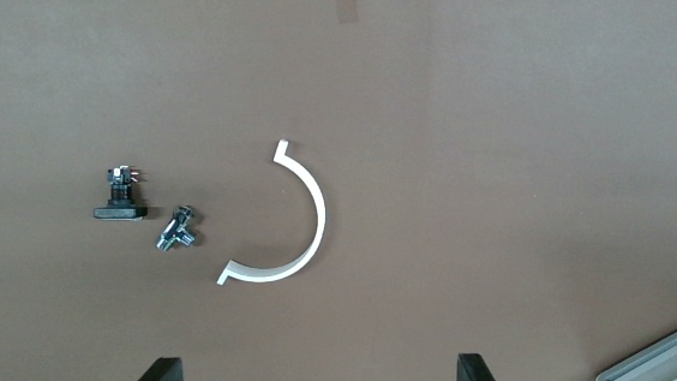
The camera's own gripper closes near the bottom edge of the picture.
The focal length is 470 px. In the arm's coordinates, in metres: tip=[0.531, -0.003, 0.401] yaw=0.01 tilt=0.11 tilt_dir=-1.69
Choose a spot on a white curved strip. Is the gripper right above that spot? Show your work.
White curved strip: at (321, 213)
Spot straight below the gripper: (348, 175)
Gap right in the image ≈ -0.032 m
Gap up in the image ≈ -0.044 m
Image right, in the arm's axes = (cos(yaw), sin(yaw)) = (cos(0.01), sin(0.01)) = (1.000, 0.010)
Image up, in the arm's axes = (-sin(yaw), cos(yaw)) = (-0.010, 1.000)
Move = gap right × image right + gap up × image up = -0.032 × (1.000, 0.010) + (-0.044) × (-0.010, 1.000) = (-0.032, -0.044) m
Target = tip + move = (0.531, -0.003) + (-0.032, -0.044) = (0.499, -0.047) m
Length of the move = √((-0.032)² + (-0.044)²) = 0.054 m
Lined up (within 0.02 m)? 0.054 ≥ 0.02, so no
